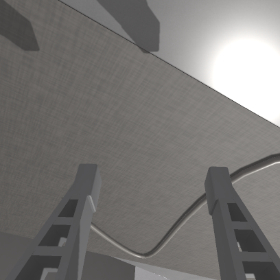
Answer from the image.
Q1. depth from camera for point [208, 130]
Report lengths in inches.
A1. 7.5 in.

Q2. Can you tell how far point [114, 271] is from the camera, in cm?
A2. 85.4 cm.

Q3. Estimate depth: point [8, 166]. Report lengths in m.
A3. 0.244 m.

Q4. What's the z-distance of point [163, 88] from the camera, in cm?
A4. 16.4 cm.

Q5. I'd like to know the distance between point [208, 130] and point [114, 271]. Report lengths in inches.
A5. 32.3 in.

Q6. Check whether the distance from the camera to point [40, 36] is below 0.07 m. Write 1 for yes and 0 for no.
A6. 0

